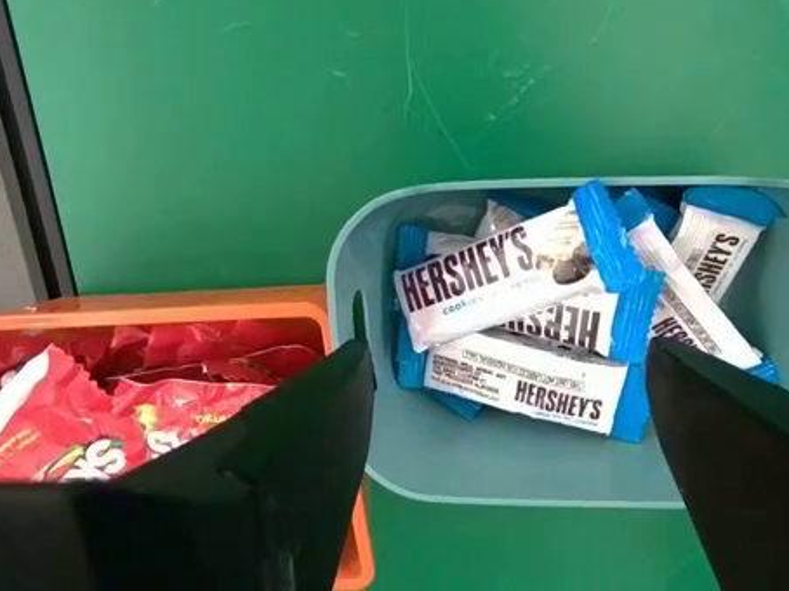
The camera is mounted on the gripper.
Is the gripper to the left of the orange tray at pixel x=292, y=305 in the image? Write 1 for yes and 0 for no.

0

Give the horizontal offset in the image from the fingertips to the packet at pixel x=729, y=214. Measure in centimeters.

right by 7.9cm

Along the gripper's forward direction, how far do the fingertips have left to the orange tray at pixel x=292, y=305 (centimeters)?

roughly 6.5cm

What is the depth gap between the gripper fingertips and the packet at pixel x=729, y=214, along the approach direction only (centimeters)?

roughly 8.6cm

